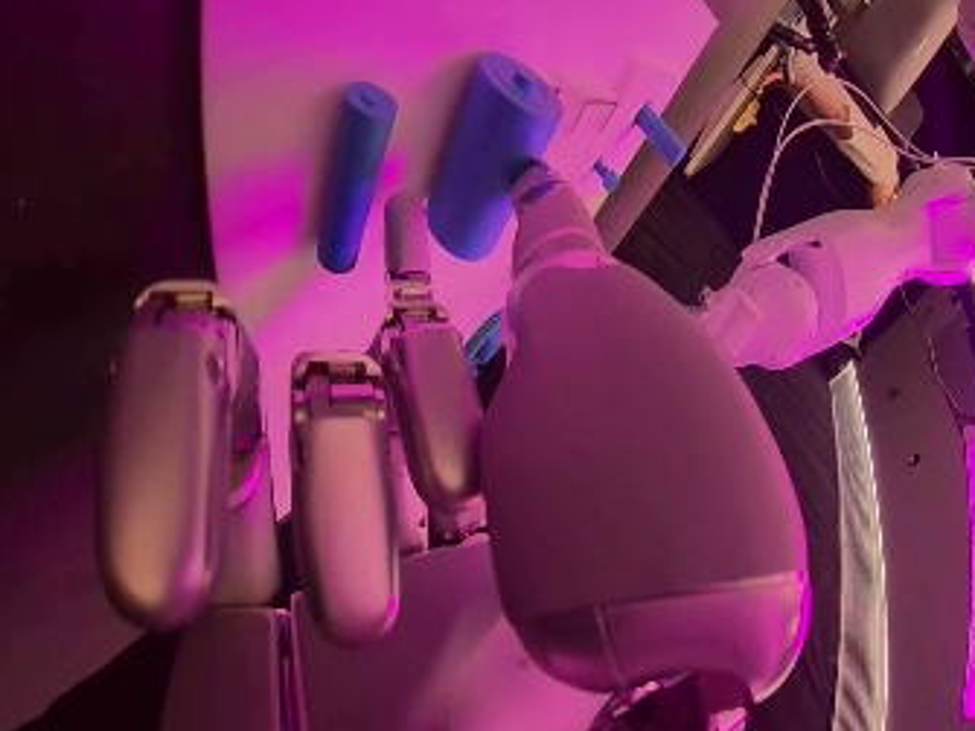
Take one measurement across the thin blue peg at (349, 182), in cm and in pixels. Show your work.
True size: about 4.8 cm
Edges: (328, 268), (374, 85)
Size in pixels = sqrt((374 - 328)^2 + (268 - 85)^2) = 189 px
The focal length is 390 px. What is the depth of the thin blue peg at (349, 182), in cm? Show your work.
Distance from the camera = focal length * true size / size in pixels = 390 * 4.8 / 189 = 9.9 cm
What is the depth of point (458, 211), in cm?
14.6
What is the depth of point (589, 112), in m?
0.166
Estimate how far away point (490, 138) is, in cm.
12.5
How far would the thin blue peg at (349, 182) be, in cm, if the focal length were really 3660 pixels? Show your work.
Distance from the camera = focal length * true size / size in pixels = 3660 * 4.8 / 189 = 93.0 cm
